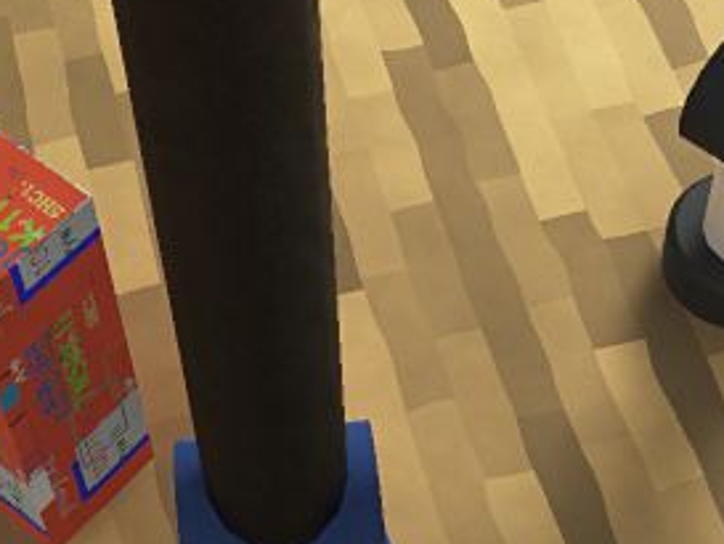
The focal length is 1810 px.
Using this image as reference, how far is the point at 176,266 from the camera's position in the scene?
1.966 ft

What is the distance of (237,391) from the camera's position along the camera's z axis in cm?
64.5

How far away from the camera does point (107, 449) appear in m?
0.865

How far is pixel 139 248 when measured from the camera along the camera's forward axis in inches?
38.86

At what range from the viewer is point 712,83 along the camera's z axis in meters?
0.852
